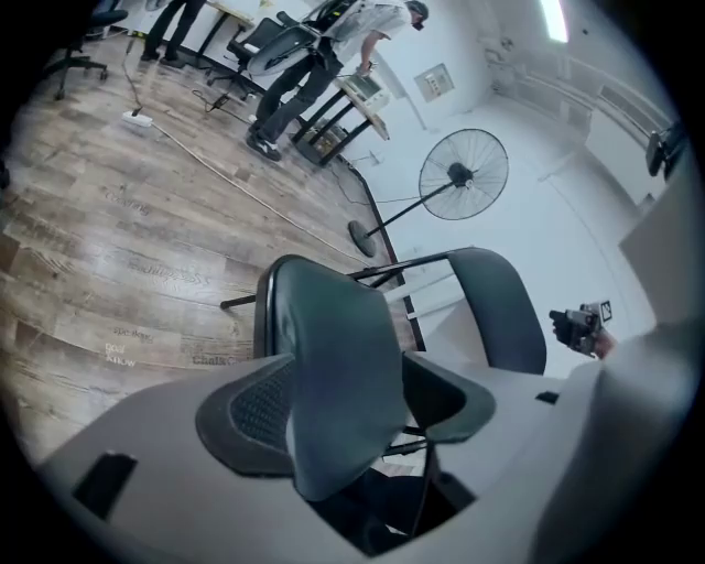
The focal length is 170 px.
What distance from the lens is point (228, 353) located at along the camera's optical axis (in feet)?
1.46

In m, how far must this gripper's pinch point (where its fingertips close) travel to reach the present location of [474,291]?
0.43

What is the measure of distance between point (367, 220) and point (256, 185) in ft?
4.87

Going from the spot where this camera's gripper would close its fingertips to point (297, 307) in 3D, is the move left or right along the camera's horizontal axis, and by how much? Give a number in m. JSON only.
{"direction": "left", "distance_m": 0.088}

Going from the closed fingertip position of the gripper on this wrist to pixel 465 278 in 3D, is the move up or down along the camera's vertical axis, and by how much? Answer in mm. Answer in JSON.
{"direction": "up", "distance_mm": 50}

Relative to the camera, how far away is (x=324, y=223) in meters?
1.24

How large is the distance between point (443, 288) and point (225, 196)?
1.92 m

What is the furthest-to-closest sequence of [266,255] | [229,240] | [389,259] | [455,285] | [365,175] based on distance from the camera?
1. [365,175]
2. [389,259]
3. [455,285]
4. [266,255]
5. [229,240]

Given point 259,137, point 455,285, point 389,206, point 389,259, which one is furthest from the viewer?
point 389,206

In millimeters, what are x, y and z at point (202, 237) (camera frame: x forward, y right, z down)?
(506, -572, -152)

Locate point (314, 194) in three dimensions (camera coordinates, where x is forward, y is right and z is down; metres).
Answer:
(1.312, -0.306, -0.702)

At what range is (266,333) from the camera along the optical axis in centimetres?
19.7

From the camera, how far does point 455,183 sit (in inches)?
43.22

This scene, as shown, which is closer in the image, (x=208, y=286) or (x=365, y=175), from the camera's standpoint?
(x=208, y=286)

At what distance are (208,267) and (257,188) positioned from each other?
57.8 centimetres

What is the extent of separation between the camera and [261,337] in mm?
199

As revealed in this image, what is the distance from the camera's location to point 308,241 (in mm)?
1006

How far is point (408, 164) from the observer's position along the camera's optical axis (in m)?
2.30

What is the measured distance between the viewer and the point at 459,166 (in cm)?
100.2

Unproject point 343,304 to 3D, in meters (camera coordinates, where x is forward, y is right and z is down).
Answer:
(0.329, -0.015, 0.056)

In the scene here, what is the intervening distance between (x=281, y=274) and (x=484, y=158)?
1576 millimetres

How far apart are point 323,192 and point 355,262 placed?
0.75 metres

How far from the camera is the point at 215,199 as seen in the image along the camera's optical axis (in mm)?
595

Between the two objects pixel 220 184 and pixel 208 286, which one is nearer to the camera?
pixel 208 286

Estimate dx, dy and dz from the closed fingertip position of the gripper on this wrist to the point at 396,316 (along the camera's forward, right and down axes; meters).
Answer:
(1.440, 0.432, 0.333)

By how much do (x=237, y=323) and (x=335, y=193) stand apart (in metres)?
1.60

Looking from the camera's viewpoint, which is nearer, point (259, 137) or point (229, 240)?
point (229, 240)
